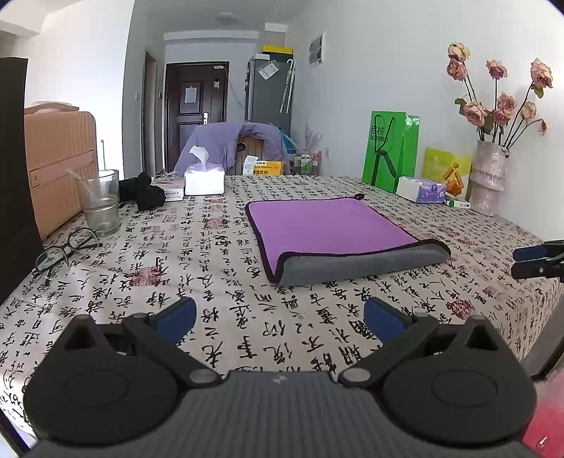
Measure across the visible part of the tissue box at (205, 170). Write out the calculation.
Physical size ≈ 9.7 cm
Edge pixels: (185, 170), (224, 170)
Size in pixels = 224 − 185 = 39 px
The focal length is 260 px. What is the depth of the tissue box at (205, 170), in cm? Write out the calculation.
Distance from the camera = focal length × physical size / size in pixels = 260 × 9.7 / 39 = 64.7 cm
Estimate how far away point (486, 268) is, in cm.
35.7
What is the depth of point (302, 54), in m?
2.556
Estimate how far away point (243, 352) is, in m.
0.209
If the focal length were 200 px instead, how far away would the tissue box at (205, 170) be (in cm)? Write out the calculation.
Distance from the camera = focal length × physical size / size in pixels = 200 × 9.7 / 39 = 49.7 cm
